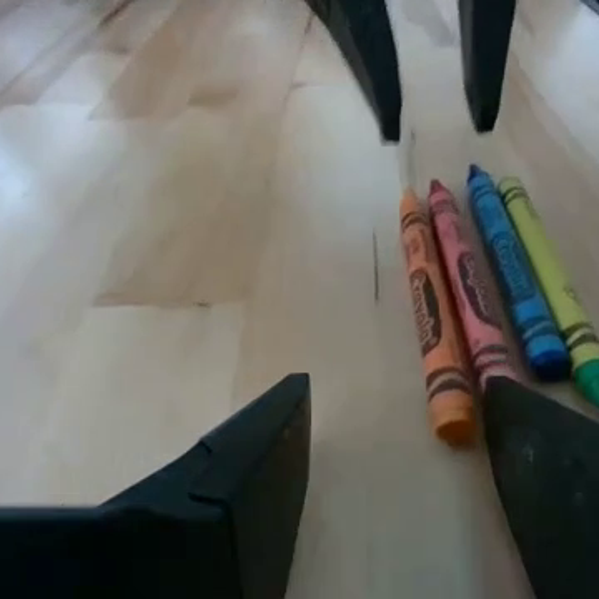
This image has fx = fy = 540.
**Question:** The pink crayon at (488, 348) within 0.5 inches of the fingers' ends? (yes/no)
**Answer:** no

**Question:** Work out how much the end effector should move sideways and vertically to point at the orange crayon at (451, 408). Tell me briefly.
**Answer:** About 0.4 inches to the right and 0.0 inches down.

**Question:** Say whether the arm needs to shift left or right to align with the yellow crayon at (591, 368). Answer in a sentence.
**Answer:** For the yellow crayon at (591, 368), it's right.

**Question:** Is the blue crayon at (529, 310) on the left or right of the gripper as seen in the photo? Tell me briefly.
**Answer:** From what I can see, right.

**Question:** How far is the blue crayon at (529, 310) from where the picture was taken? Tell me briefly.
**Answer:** Depth: 5.0 inches.

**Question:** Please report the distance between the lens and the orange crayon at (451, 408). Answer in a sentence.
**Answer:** The camera is 4.2 inches from the orange crayon at (451, 408).

